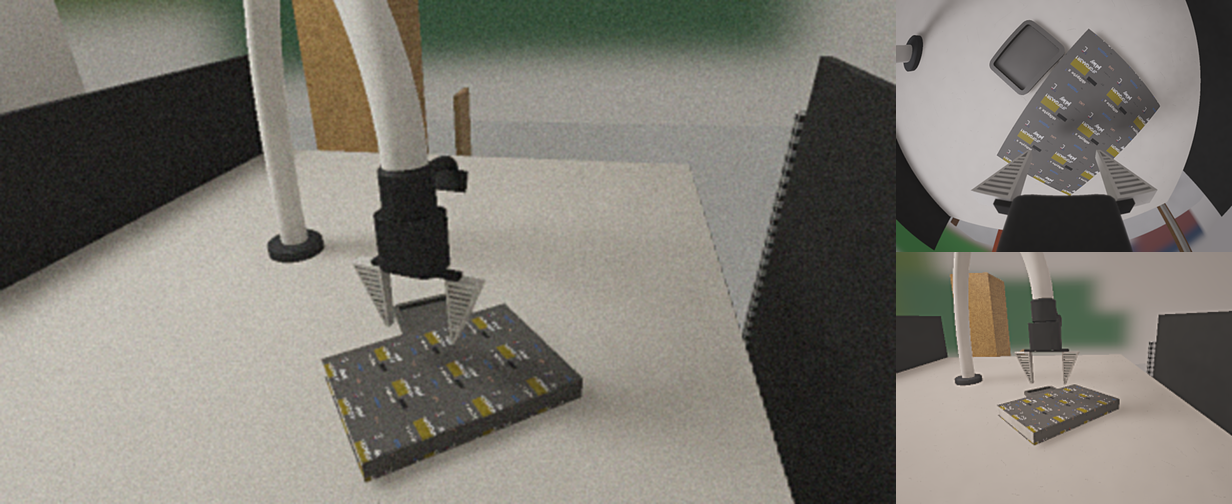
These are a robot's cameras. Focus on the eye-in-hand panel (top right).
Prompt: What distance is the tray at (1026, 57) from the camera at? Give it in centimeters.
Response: around 16.0 centimeters

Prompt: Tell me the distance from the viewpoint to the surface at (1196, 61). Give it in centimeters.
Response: around 15.3 centimeters

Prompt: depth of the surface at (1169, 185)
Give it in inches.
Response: around 11.3 inches

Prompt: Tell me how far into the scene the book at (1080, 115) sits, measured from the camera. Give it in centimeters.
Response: around 17.1 centimeters

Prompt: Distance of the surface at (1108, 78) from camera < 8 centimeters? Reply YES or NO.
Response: NO

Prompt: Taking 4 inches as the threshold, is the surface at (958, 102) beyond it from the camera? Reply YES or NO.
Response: YES

